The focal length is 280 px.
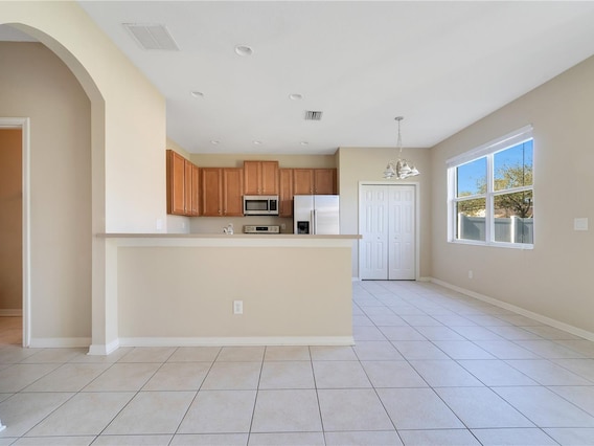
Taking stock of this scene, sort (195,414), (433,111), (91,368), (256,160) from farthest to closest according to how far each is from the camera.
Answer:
(256,160), (433,111), (91,368), (195,414)

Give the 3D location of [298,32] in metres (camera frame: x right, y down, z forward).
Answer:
(0.02, -1.53, 2.24)

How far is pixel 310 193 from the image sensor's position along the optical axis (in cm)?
580

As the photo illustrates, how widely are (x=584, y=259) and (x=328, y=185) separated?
4.00 metres

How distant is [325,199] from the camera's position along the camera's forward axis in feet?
17.9

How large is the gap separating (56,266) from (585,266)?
490 cm

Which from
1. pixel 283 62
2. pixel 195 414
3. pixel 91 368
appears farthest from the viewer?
pixel 283 62

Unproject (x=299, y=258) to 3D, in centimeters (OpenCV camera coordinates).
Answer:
(3, 32, 256)

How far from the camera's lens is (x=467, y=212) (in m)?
4.59

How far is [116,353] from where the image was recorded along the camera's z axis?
7.89 feet

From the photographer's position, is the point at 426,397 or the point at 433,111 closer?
the point at 426,397

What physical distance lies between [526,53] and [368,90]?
1440 mm

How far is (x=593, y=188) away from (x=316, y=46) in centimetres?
289

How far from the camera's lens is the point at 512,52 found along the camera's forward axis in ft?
8.08

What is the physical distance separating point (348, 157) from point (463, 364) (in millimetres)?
4165

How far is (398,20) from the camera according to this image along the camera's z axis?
2.08 metres

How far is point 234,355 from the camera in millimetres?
2361

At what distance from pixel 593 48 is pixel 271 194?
15.4 ft

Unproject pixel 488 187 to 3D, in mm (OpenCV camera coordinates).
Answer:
(2836, -519, 4048)

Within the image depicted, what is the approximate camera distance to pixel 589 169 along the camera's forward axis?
2603mm

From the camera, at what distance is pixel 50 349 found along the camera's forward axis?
2.46 metres

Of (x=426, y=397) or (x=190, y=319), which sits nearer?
(x=426, y=397)

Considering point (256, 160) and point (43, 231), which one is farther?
point (256, 160)
